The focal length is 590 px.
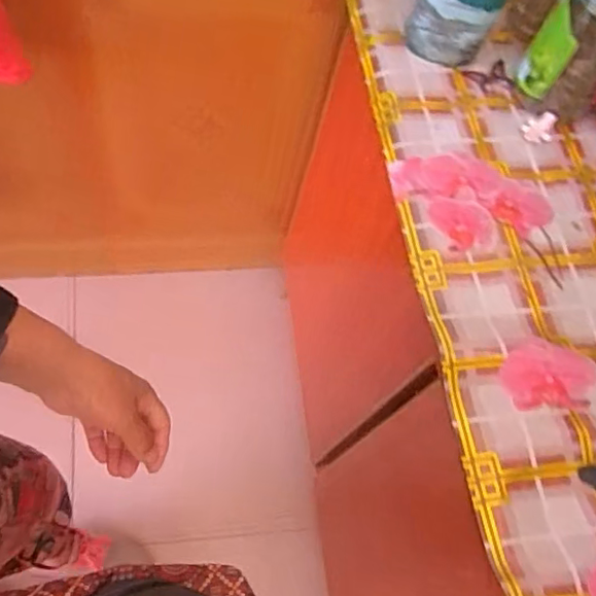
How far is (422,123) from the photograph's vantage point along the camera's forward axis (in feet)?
1.95

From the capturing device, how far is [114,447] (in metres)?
0.51

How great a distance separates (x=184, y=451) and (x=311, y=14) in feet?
3.20

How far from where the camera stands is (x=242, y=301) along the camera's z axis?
55.90 inches

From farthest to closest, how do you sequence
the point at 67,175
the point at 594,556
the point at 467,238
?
the point at 67,175
the point at 467,238
the point at 594,556

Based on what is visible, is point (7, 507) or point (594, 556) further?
point (7, 507)

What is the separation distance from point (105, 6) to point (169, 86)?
15.0 cm

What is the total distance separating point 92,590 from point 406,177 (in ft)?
1.48

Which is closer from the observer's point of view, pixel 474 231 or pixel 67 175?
pixel 474 231

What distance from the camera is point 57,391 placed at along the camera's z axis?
0.43 metres

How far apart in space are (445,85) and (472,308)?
9.68 inches

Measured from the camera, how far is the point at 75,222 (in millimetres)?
1129

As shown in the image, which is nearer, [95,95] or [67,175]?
[95,95]

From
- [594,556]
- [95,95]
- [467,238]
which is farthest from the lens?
[95,95]

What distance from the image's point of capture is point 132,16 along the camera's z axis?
29.14 inches

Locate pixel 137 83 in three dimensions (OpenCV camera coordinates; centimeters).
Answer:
(-23.6, -30.4, 83.8)

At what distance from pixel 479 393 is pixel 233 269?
3.276 ft

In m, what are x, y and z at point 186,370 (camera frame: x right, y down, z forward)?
(-0.286, 0.180, 1.436)

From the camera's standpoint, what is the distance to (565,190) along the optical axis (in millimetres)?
587

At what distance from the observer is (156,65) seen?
813 mm

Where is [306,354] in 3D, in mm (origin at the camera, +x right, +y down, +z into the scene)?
(6, 131, 1356)

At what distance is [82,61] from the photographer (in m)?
0.79

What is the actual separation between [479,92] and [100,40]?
477 mm
